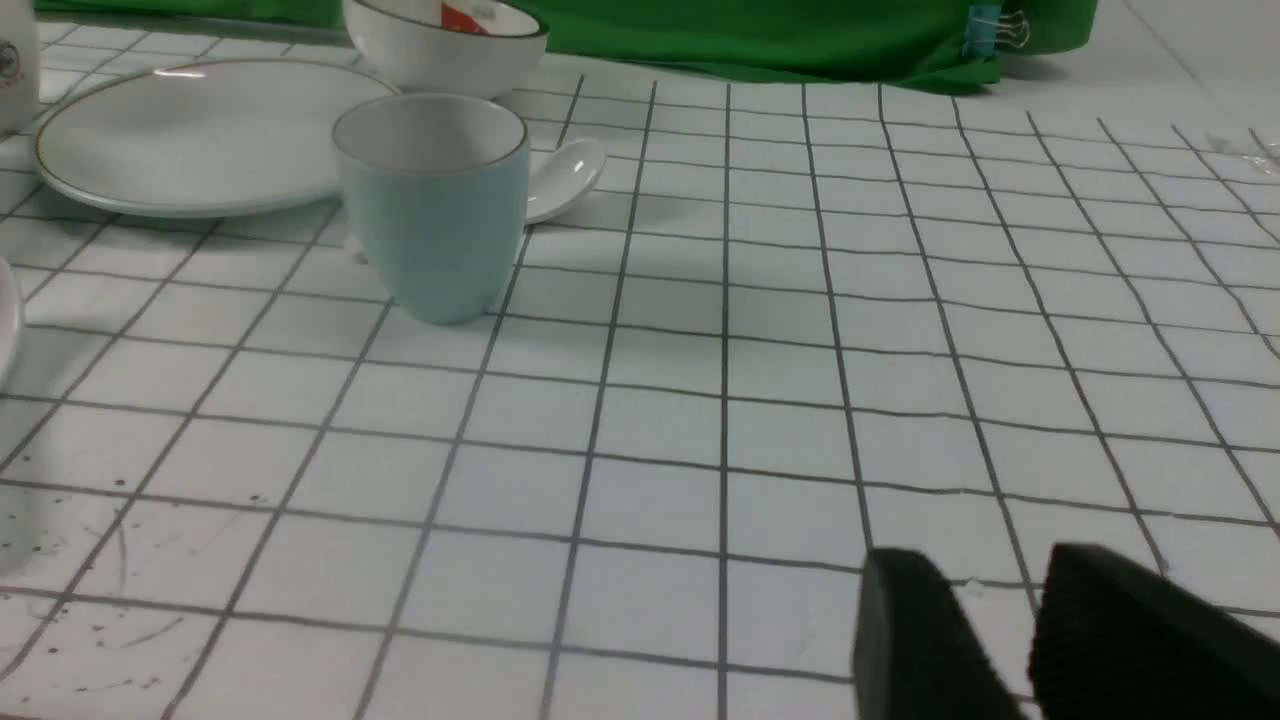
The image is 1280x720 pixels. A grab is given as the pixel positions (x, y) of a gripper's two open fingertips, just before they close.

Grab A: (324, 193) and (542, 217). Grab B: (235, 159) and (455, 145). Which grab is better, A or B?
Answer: A

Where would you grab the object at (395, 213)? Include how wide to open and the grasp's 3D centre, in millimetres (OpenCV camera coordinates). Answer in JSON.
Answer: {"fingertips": [[321, 200], [549, 189]], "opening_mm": 90, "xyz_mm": [-89, -74, 368]}

